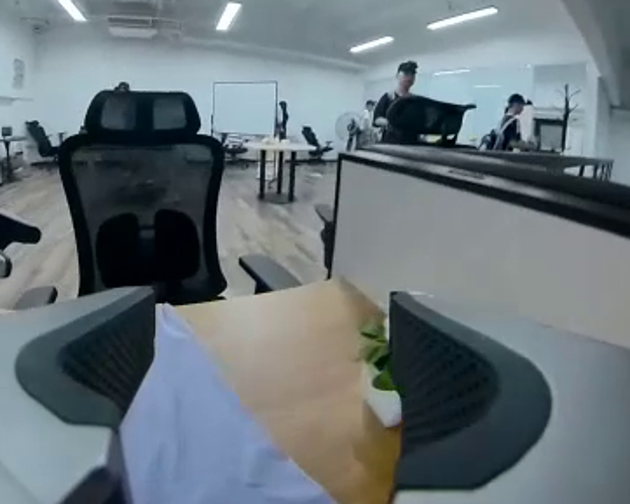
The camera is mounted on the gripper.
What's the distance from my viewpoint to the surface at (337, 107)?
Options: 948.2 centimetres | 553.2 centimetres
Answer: 553.2 centimetres
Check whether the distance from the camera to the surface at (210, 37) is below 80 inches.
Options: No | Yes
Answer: No
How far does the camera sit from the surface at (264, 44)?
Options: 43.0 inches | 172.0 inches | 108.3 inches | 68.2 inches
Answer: 172.0 inches
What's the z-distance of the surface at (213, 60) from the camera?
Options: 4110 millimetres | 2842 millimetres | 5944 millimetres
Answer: 4110 millimetres
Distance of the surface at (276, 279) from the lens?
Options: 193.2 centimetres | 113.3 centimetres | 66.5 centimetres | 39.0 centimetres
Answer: 66.5 centimetres
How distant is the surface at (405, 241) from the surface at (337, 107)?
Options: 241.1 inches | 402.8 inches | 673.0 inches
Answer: 241.1 inches
